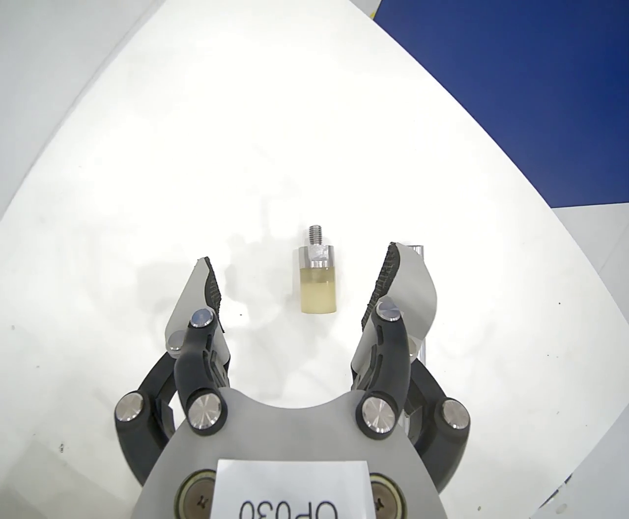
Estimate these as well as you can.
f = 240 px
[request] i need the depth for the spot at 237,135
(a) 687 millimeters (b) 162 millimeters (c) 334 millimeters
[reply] b
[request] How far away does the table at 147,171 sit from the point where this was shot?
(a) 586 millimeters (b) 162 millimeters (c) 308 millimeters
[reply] b
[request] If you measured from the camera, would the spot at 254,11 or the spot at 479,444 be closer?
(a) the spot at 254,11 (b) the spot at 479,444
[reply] a
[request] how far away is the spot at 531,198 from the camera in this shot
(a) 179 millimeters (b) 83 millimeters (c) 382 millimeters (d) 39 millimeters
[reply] a
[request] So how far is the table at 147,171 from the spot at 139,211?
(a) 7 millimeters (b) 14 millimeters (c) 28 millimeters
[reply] c
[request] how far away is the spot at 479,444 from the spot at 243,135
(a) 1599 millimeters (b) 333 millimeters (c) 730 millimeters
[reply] b
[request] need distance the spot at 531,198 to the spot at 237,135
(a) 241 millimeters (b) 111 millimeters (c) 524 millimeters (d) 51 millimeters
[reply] a
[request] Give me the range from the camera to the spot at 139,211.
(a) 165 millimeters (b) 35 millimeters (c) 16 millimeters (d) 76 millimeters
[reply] a
